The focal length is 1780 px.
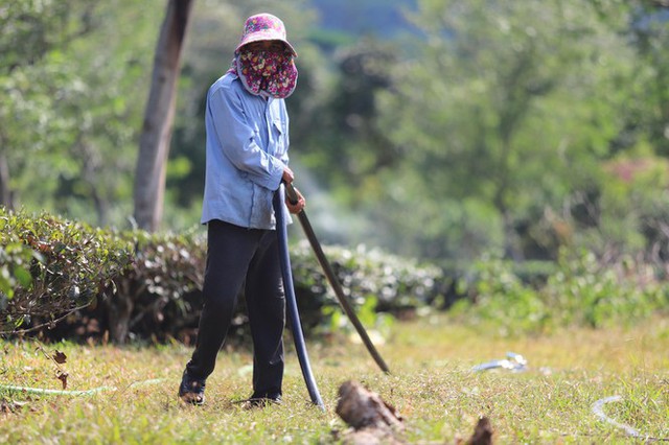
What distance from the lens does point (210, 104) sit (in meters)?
8.55

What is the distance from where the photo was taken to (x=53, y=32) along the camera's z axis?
90.2ft

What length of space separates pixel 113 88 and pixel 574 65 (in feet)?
46.9

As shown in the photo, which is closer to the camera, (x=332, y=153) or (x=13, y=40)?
(x=13, y=40)

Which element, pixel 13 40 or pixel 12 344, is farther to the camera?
pixel 13 40

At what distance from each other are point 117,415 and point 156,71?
1146 centimetres

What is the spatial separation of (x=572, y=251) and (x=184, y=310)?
1087 centimetres

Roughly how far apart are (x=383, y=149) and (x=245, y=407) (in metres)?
61.0

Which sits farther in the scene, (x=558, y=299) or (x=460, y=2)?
(x=460, y=2)

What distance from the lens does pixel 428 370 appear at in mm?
10625

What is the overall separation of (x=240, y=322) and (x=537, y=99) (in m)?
29.6

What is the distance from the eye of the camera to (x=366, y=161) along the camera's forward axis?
70.2 m

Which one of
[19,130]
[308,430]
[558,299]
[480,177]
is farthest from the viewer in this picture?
[480,177]

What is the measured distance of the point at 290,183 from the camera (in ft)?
29.0

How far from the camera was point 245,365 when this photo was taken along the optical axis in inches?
525

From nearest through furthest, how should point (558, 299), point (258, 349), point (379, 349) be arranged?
point (258, 349) < point (379, 349) < point (558, 299)

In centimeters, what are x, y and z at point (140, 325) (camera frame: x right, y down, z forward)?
(-157, 83, 1435)

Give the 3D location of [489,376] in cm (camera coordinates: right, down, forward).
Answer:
(92, 92, 1055)

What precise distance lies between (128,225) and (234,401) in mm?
7864

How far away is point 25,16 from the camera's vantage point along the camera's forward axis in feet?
78.1

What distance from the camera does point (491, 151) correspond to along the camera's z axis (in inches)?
1799

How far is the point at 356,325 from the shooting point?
10359mm

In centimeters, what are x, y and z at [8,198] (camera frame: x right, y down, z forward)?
(-531, -38, 2898)
